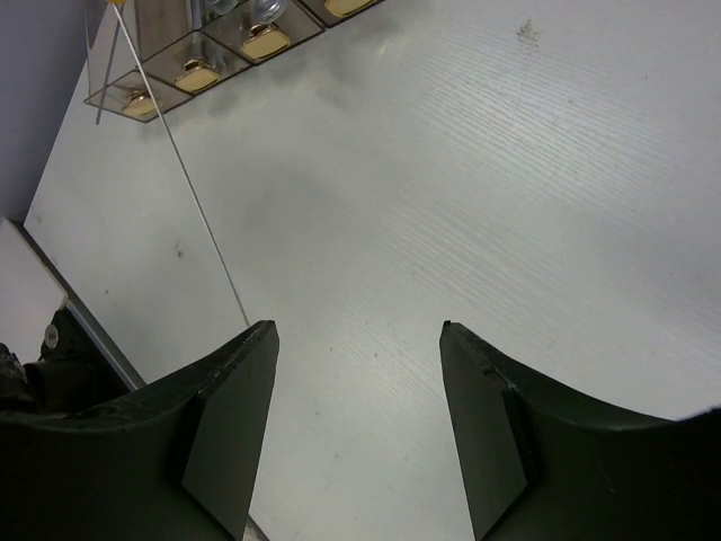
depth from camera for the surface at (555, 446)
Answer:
6.0 centimetres
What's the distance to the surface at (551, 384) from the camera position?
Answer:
8.9 centimetres
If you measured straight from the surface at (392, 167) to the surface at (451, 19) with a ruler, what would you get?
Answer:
11.2 centimetres
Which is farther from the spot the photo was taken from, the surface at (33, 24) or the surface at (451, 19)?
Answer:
the surface at (33, 24)
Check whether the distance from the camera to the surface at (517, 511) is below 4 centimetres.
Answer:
no
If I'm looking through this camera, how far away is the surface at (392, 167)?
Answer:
33.3 centimetres
